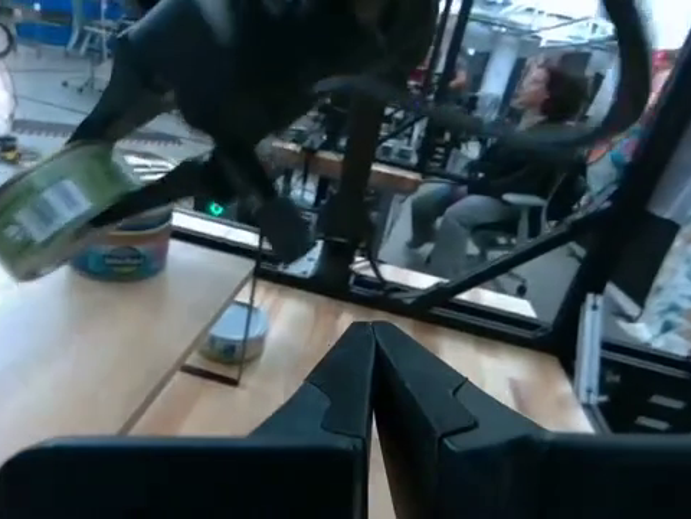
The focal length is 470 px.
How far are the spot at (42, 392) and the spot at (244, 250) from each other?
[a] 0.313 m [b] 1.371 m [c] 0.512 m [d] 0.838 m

c

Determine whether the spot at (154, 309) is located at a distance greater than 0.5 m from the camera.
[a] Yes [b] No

b

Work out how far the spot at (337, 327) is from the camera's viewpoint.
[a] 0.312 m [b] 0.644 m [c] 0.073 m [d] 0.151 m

b

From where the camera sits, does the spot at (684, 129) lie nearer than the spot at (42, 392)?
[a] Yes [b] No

b

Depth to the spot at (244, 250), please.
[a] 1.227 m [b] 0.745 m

b

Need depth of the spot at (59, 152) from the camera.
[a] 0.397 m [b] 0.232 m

b

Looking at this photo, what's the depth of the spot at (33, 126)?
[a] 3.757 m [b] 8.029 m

a

